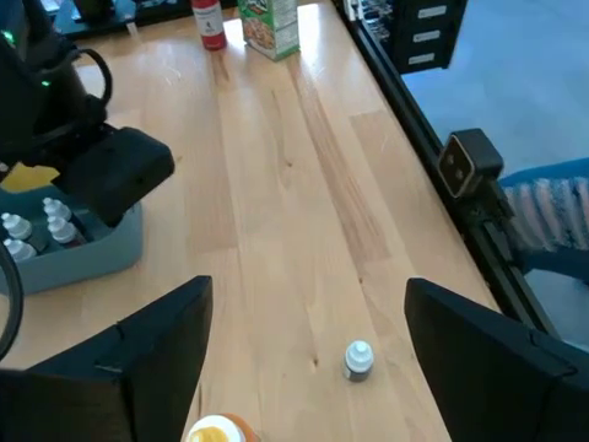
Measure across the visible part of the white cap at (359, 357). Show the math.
True size ≈ 2.1 cm
Edges: (359, 340), (359, 372)
Apparent size = 372 − 340 = 32 px
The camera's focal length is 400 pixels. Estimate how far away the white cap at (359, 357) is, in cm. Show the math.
Distance = focal length × true size / apparent size = 400 × 2.1 / 32 = 26.2 cm
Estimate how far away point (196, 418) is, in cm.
27.8
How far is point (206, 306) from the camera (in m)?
0.097
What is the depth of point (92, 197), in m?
0.235
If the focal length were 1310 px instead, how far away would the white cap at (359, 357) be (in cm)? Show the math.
Distance = focal length × true size / apparent size = 1310 × 2.1 / 32 = 86.0 cm
